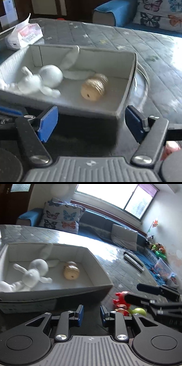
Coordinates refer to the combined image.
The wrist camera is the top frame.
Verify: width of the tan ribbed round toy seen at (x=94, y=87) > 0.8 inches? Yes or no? yes
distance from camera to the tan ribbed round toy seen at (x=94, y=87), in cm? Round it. ~33 centimetres
